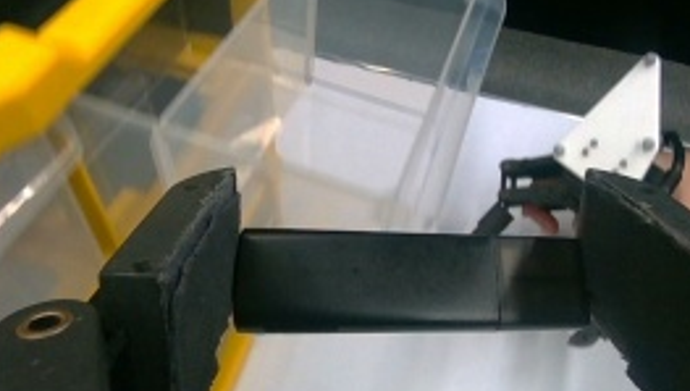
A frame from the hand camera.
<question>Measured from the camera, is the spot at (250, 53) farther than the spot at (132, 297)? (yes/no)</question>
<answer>yes</answer>
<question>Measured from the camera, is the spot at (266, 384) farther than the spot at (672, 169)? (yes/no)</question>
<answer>yes</answer>
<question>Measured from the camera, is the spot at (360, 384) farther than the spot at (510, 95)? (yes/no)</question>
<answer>no</answer>
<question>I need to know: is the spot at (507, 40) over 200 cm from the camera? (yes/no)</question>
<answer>no</answer>
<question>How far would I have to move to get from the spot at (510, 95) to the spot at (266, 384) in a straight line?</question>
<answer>113.6 cm</answer>
